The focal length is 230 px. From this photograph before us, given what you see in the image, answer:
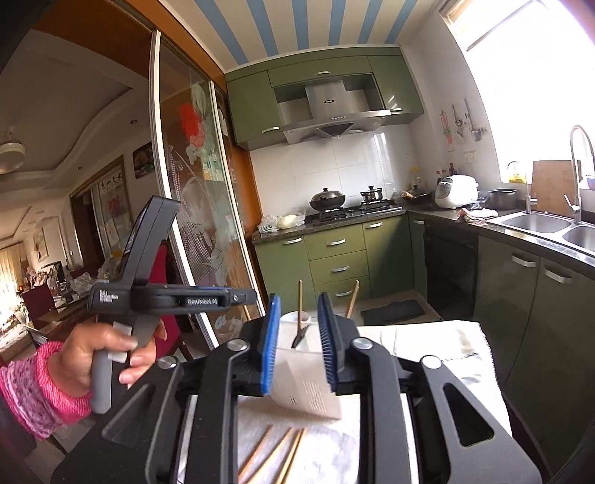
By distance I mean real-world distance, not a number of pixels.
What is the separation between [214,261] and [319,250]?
87.8 centimetres

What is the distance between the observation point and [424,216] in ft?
4.441

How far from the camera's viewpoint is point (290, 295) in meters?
1.929

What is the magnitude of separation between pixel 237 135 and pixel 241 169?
1.050 feet

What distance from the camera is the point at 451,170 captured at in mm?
1498

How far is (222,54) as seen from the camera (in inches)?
53.65

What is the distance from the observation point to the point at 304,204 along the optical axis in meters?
2.274

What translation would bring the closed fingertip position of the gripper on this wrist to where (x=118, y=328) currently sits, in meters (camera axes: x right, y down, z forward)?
(-0.157, 0.036, 0.019)

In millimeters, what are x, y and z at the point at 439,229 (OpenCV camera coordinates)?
(864, -100, 1179)

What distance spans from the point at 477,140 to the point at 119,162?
397.7 cm

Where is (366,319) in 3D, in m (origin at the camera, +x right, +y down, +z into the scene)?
(0.572, 0.593, 1.723)

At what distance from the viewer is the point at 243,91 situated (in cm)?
170.3

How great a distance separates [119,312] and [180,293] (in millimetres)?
57

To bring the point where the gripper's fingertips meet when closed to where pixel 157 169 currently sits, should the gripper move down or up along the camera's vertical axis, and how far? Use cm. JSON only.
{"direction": "up", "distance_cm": 35.2}

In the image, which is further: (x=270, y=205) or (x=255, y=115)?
(x=270, y=205)

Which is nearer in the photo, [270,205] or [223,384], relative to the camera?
[223,384]

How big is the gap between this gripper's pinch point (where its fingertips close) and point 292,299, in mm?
1863

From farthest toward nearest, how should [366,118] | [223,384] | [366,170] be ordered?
[366,170]
[366,118]
[223,384]

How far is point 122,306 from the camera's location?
0.453 feet

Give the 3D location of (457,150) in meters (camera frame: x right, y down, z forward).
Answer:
(1.327, -0.778, 1.407)

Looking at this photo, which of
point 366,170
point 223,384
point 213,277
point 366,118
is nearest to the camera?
point 223,384

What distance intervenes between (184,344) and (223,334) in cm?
43.1

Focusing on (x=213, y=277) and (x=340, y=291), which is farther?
(x=340, y=291)

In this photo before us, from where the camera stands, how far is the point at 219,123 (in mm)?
1549

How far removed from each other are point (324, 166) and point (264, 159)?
613 mm

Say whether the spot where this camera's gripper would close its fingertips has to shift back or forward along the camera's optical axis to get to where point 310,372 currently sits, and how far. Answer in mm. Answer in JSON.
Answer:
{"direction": "forward", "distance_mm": 133}

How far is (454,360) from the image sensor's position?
1.021 ft
